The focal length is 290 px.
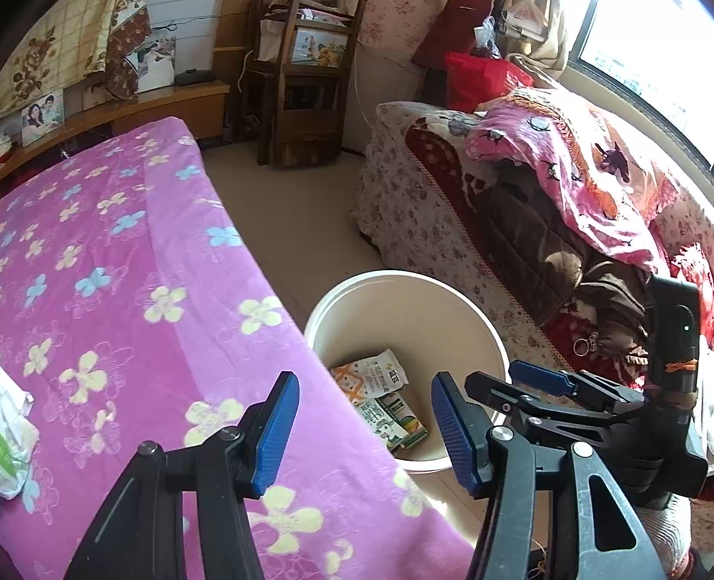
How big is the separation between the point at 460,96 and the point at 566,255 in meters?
0.614

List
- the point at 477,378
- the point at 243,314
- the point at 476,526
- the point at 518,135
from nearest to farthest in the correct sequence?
the point at 477,378 < the point at 243,314 < the point at 518,135 < the point at 476,526

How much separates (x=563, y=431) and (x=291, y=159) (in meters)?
1.385

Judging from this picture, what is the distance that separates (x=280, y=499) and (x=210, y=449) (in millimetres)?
101

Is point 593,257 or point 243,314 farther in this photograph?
point 593,257

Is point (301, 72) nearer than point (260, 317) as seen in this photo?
No

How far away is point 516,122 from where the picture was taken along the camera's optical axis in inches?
17.44

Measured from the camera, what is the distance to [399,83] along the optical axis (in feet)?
4.007

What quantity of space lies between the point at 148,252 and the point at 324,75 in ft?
4.210

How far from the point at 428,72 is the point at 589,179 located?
3.638 ft

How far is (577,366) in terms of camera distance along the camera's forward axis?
430 mm

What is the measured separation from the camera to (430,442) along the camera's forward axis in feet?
1.404

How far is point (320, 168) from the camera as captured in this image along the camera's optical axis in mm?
1350

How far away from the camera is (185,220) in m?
0.266

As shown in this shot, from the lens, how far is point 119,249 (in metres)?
0.220

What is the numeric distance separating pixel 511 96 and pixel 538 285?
43.6 cm

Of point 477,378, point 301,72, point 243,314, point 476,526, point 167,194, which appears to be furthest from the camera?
point 301,72

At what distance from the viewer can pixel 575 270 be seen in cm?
43.9

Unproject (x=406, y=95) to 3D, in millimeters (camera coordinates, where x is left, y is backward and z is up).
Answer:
(-255, -1268, 1031)

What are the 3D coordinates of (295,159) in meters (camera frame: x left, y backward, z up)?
(0.291, -1.251, 0.620)

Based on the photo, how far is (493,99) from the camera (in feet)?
2.175

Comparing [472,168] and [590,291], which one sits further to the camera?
[472,168]

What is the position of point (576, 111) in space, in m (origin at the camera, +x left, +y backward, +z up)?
(-0.578, -0.494, 0.490)
